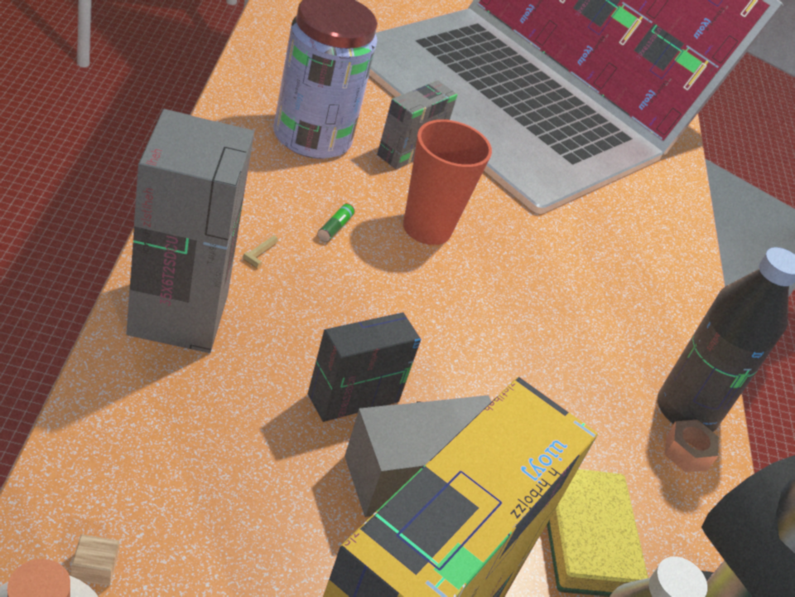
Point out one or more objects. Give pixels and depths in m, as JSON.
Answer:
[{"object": "battery", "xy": [335, 222], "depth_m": 0.987}, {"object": "block", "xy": [95, 560], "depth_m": 0.681}]

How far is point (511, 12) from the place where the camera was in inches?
52.16

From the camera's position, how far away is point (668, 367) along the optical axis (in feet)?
3.180

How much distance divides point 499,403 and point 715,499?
33.8 centimetres

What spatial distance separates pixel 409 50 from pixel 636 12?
0.896 ft

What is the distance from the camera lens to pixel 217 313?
0.829 meters

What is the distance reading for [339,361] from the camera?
78.1 centimetres

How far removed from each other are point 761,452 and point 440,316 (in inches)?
55.44

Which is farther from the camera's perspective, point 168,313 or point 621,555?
point 168,313

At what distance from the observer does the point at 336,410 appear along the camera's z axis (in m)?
0.827

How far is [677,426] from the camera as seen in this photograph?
34.97 inches

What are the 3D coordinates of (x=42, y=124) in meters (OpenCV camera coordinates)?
(-0.798, -0.390, 2.354)

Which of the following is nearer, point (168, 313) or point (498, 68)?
point (168, 313)

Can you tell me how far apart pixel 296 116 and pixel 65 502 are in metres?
0.465

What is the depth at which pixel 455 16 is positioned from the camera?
1331 millimetres

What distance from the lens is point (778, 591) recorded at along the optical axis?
0.626 metres

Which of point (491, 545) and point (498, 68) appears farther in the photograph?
point (498, 68)

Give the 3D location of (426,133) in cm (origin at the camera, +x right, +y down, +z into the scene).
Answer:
(2.7, -15.5, 97.9)
